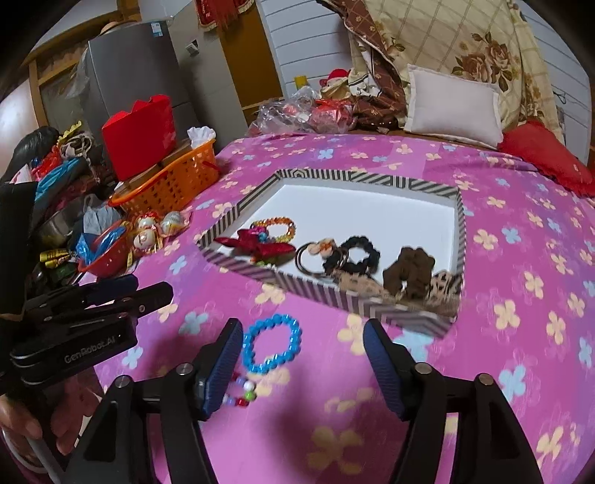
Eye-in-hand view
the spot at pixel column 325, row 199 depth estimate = 37 centimeters
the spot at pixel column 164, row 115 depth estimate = 41 centimeters
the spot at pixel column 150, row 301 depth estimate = 14 centimeters
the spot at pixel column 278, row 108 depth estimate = 82 centimeters
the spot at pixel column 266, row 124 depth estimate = 79 centimeters
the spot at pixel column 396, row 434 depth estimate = 13 centimeters
